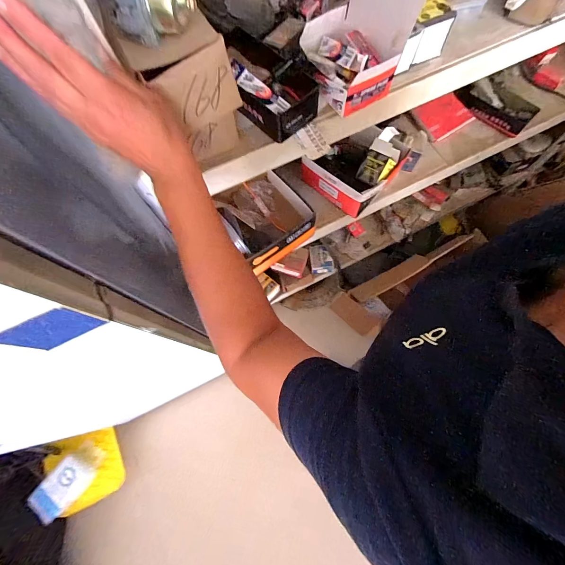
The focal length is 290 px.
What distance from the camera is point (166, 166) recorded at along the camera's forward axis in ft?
0.988

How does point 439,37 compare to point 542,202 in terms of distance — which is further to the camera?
point 542,202

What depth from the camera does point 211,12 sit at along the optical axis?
0.454 metres

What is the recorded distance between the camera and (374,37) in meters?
0.431

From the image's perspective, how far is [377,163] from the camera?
0.720 m

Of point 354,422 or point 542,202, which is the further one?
point 542,202

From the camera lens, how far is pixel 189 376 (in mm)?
1358

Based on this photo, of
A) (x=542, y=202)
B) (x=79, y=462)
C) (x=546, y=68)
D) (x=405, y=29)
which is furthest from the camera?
(x=542, y=202)

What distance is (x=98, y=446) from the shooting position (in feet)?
3.772

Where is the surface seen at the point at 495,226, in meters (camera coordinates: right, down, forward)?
(1.030, -0.271, 1.398)

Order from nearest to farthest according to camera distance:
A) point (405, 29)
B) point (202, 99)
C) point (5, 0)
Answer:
point (5, 0), point (202, 99), point (405, 29)

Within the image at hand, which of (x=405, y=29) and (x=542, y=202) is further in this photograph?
(x=542, y=202)

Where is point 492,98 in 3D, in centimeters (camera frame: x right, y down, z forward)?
(62.1, -54.4, 85.3)

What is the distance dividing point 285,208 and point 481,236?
32.44 inches

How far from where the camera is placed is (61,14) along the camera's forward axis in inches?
8.43

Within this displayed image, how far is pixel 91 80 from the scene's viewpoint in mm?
239

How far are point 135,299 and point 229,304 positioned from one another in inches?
10.92

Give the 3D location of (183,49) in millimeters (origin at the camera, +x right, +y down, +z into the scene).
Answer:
(-105, -248, 307)

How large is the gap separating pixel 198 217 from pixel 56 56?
0.538 feet

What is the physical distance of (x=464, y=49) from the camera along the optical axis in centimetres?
49.3

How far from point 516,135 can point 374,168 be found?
0.535 meters

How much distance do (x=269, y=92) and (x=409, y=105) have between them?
0.844ft

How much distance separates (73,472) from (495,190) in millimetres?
2080
